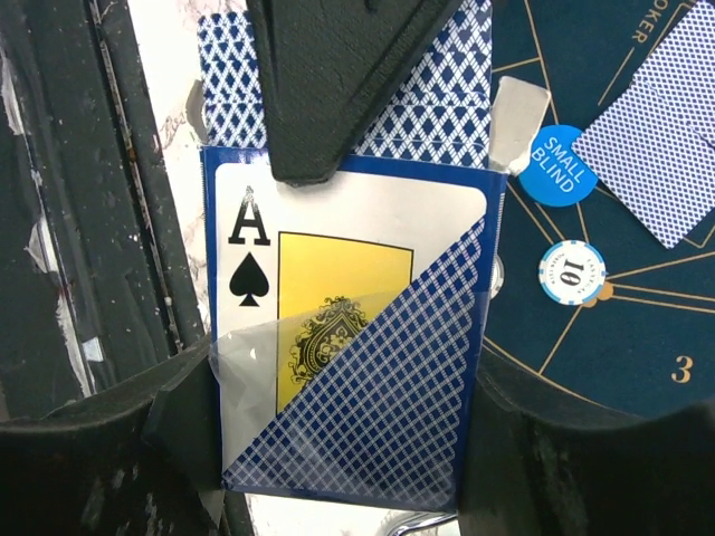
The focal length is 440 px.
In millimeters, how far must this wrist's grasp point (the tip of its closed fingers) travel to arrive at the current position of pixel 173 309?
193

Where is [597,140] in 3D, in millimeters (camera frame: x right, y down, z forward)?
(144, -80, 265)

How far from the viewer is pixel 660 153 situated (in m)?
0.265

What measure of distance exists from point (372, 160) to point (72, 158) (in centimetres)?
29.8

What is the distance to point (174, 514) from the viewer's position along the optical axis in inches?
2.49

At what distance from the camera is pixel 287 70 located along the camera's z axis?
8.3cm

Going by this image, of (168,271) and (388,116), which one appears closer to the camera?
(388,116)

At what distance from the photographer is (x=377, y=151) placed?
8.9 centimetres

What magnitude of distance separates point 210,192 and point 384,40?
4.8 centimetres

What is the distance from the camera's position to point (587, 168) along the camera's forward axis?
26.6 centimetres

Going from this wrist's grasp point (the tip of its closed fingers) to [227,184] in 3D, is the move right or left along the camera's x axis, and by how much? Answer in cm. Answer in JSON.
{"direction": "left", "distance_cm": 2.3}

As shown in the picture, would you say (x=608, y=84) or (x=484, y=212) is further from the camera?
(x=608, y=84)

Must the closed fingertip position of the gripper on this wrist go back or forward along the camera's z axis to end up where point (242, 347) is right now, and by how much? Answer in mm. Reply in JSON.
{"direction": "back", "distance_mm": 48}

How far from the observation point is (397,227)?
0.091 meters

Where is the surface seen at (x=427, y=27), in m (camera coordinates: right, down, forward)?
(0.011, -0.042, 0.075)

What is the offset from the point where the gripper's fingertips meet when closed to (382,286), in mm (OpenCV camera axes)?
(10, -16, -55)

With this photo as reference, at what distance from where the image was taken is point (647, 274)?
267 mm

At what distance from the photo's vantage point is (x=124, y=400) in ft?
0.260

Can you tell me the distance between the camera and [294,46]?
0.266 ft

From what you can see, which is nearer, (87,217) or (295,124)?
(295,124)

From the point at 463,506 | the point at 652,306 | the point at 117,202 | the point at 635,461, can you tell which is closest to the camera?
the point at 635,461

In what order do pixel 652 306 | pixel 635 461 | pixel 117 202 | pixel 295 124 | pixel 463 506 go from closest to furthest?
pixel 635 461 < pixel 463 506 < pixel 295 124 < pixel 652 306 < pixel 117 202

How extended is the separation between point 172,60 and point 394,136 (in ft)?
0.890

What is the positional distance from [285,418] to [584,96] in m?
0.271

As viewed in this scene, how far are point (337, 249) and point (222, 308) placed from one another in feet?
0.102

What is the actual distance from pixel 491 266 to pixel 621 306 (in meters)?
0.226

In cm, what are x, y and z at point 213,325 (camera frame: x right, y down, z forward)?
(-3.4, 1.3, 10.2)
